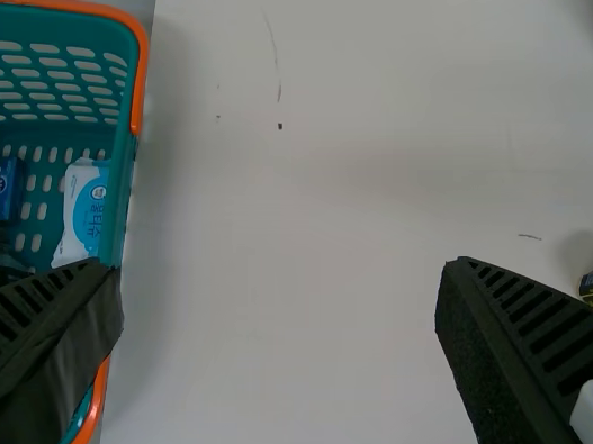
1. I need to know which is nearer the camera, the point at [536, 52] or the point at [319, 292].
point at [319, 292]
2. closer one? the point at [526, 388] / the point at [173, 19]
point at [526, 388]
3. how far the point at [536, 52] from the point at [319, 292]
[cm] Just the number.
35.6
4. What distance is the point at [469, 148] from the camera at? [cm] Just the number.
42.9
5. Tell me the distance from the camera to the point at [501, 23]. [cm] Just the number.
47.7
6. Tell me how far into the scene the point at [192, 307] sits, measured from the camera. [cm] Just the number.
36.6
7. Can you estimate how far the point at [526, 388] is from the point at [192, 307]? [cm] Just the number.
32.3
